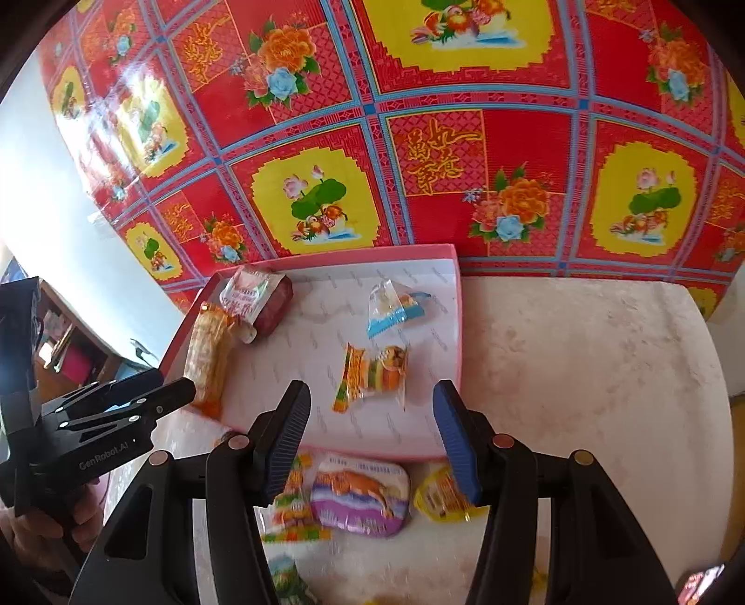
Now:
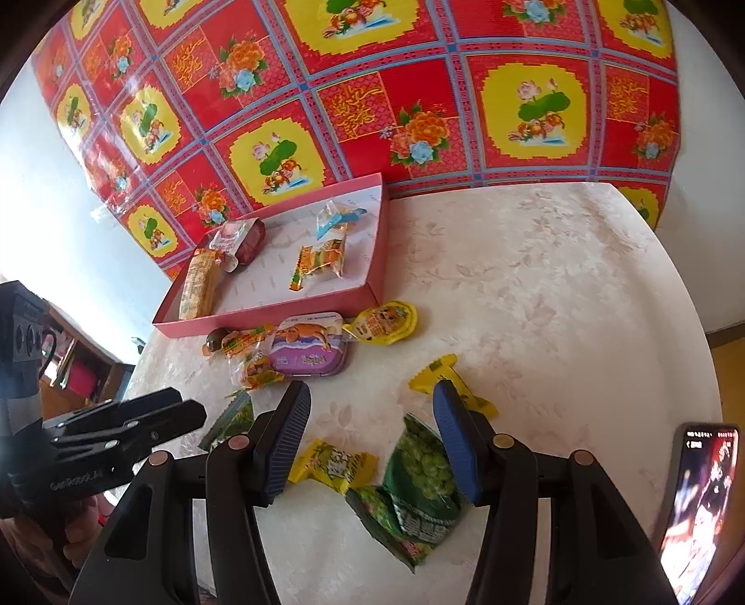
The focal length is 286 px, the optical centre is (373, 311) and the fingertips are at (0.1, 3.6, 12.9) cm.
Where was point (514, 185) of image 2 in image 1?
[598, 281]
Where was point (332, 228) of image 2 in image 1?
[391, 327]
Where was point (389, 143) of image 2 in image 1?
[472, 210]
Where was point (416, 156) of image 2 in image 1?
[501, 232]
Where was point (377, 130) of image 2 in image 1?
[462, 190]
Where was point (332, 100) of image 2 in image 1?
[408, 136]
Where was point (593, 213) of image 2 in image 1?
[672, 334]
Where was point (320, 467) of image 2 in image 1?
out of view
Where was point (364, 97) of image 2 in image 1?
[455, 142]
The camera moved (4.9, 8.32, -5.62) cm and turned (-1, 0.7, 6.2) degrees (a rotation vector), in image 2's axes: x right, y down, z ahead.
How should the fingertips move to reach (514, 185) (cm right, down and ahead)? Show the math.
In image 1: (598, 281)
Lens distortion: too large to triangulate
Depth ≈ 26.0 cm
Right of the camera ≈ 15.2 cm
Down from the camera ≈ -13.6 cm
Offset = (right, down, depth) - fingertips = (15.2, -13.6, 26.0) - (0.1, 3.6, 12.9) = (15.1, -17.2, 13.1) cm
If I closed now, would that point be between the fingertips? no
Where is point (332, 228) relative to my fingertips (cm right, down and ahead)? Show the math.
In image 1: (391, 327)
Lens distortion: small
Without the rotation = (391, 327) rotated by (1, -0.7, -6.2) degrees = (389, 320)
Parallax in y = 320 - 228 = 92 px
Pixels from centre = 320 - 311 = 9 px
Depth = (focal length * move down - pixels from centre * move ahead) / parallax = (286 * 8.32 - 9 * (-5.62)) / 92 = (2379.52 - (-50.58)) / 92 = 2430.1 / 92 = 26.4 cm
Right of the camera ≈ -3.9 cm
Down from the camera ≈ -7.9 cm
Offset = (right, down, depth) - fingertips = (-3.9, -7.9, 26.4) - (0.1, 3.6, 12.9) = (-4.0, -11.5, 13.5) cm
If I closed now, would that point be between the fingertips? no
